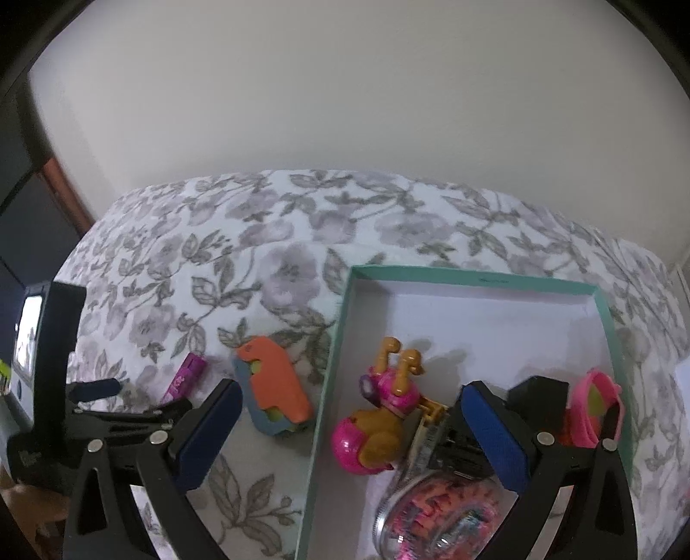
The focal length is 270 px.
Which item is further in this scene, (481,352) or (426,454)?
(481,352)

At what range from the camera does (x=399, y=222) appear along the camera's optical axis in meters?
0.26

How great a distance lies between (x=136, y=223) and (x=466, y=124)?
0.57m

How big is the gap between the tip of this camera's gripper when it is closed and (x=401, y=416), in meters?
0.04

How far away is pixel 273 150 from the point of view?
0.36 m

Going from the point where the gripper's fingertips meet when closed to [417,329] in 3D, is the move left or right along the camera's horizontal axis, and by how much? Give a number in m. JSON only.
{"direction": "right", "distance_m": 0.049}

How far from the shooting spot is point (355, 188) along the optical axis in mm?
305

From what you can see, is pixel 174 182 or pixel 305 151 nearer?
pixel 305 151

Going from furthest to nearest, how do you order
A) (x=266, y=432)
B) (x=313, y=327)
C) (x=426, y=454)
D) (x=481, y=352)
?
(x=313, y=327) > (x=481, y=352) > (x=266, y=432) > (x=426, y=454)

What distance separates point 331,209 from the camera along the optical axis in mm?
286

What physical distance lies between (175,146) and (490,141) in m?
0.57

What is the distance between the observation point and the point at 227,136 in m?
0.35

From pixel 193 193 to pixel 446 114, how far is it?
415mm

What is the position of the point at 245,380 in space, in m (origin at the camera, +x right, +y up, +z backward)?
(-0.071, -0.053, -0.166)

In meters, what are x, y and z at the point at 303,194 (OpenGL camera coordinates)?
(-0.058, 0.139, -0.313)

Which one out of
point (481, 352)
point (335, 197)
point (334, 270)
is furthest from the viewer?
point (335, 197)

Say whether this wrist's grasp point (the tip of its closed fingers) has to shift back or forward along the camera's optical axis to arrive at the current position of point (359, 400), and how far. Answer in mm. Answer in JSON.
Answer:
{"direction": "forward", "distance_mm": 39}

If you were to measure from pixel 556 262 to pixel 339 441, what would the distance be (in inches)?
10.46

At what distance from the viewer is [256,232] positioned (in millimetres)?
283

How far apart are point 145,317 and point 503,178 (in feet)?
1.54

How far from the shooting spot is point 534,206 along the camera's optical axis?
0.26 m

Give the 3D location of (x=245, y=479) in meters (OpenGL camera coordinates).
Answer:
(-0.072, -0.122, -0.143)

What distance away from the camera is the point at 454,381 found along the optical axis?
0.547 ft

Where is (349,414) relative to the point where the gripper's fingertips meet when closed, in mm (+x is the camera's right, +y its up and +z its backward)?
(-1, -36, -34)

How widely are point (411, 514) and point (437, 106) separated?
0.38 metres

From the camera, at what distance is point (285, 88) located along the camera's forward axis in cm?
27.0
